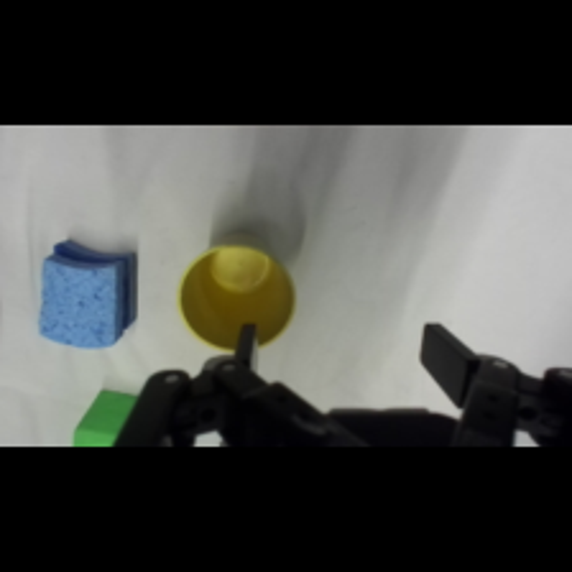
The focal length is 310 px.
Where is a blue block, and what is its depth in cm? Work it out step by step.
Pixel: (88, 294)
Edge pixels: (86, 345), (91, 249)
Span in the image = √((91 - 86)² + (345 - 249)²) = 96 px
Real span ≈ 7.9 cm
Depth = focal length × real span / span in the image = 310 × 7.9 / 96 = 25.5 cm
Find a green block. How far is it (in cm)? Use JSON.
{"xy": [105, 420], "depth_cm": 28.6}
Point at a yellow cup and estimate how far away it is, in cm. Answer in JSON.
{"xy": [238, 300], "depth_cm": 27.5}
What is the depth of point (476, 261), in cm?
29.4
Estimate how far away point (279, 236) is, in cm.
27.0
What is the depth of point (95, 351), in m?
0.296
